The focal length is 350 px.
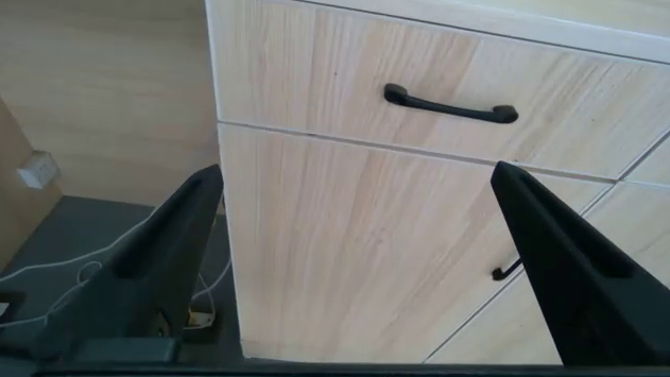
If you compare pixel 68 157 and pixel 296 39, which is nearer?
pixel 296 39

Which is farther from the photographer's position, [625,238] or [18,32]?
[18,32]

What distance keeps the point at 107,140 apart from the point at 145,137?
118mm

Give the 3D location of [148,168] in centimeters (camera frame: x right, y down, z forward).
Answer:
(-59.3, -6.4, 111.0)

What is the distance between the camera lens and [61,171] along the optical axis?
112.2 centimetres

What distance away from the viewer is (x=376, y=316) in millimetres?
756

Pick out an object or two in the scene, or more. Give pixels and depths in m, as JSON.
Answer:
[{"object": "black drawer handle", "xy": [450, 106], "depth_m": 0.335}]

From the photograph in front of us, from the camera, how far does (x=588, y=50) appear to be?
0.306 metres

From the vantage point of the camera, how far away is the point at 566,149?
1.282 feet

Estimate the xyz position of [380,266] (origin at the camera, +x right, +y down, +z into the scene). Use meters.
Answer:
(0.076, 0.129, 0.584)

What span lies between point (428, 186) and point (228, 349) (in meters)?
0.834

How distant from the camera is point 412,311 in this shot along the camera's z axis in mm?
728

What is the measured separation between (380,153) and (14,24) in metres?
0.926

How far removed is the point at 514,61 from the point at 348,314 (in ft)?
1.948

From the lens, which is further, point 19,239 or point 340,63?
point 19,239

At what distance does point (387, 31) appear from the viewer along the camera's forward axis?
11.48 inches

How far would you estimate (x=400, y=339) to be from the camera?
2.816ft

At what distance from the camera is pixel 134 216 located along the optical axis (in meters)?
1.185
